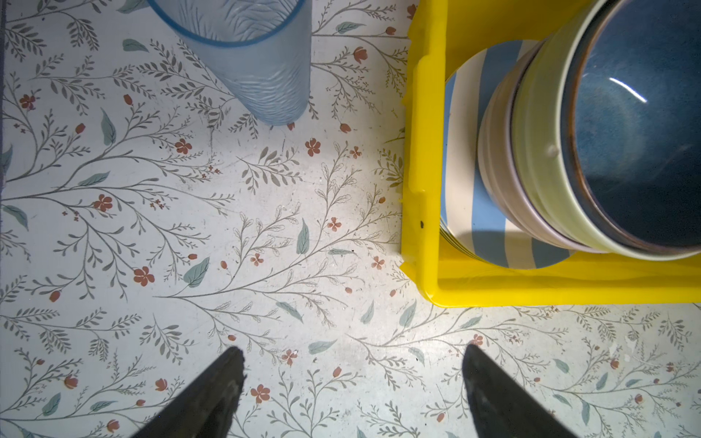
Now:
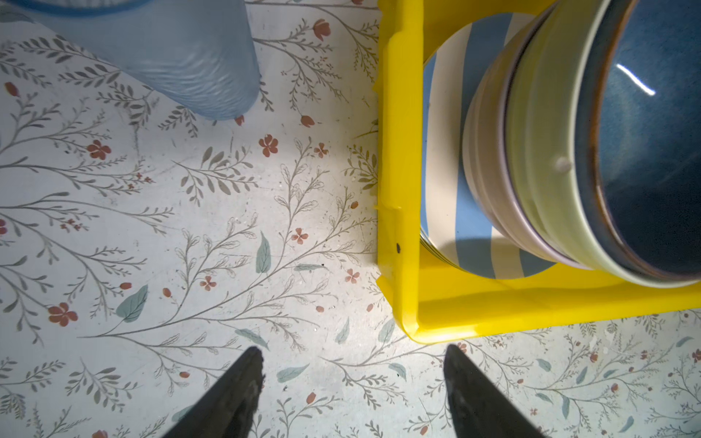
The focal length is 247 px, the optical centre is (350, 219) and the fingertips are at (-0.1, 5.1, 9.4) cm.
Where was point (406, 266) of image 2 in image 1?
[427, 240]
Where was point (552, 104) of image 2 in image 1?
[544, 104]
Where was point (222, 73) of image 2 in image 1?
[291, 86]
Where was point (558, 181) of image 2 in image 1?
[550, 165]
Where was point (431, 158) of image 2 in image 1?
[451, 159]
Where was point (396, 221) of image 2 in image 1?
[420, 202]
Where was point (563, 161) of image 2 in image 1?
[552, 148]
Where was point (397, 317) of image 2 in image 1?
[419, 283]
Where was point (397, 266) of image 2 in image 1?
[420, 240]
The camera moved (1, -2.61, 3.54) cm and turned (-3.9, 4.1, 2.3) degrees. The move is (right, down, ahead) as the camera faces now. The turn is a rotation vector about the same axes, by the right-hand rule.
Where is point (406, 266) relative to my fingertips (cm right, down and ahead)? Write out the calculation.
Match in image 1: (427, 240)
Lens distortion: small
With the camera's turn undone = (427, 240) rotated by (3.9, -4.1, -2.3) degrees = (408, 220)
Shift in y = 220 − 266 = -46 px
Pixels from centre = 220 − 219 = 1 px
Depth = (focal length × move down − pixels from centre × move ahead) / shift = (247 × (-2.61) − 1 × 3.54) / (-46) = (-644.67 − 3.54) / (-46) = -648.21 / (-46) = 14.1 cm
Right of the camera ≈ 3.2 cm
Down from the camera ≈ 2.5 cm
Offset = (right, down, depth) − fingertips = (3.2, 2.5, 14.1) − (-0.1, 5.1, 9.4) = (3.3, -2.6, 4.7) cm
Would the fingertips close on that exact spot? no
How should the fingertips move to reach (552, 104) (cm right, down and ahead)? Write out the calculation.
Match in image 1: (544, 104)
Lens distortion: small
With the camera's turn undone = (544, 104) rotated by (3.9, -4.1, -2.3) degrees = (518, 82)
Shift in x = 518 − 552 = -34 px
Pixels from centre = 518 − 350 = 168 px
Depth = (focal length × move right − pixels from centre × move ahead) / shift = (247 × 1 − 168 × 3.54) / (-34) = (247 − 594.72) / (-34) = -347.72 / (-34) = 10.2 cm
Right of the camera ≈ 8.4 cm
Down from the camera ≈ -4.4 cm
Offset = (right, down, depth) − fingertips = (8.4, -4.4, 10.2) − (-0.1, 5.1, 9.4) = (8.5, -9.5, 0.8) cm
Would the fingertips close on that exact spot? no
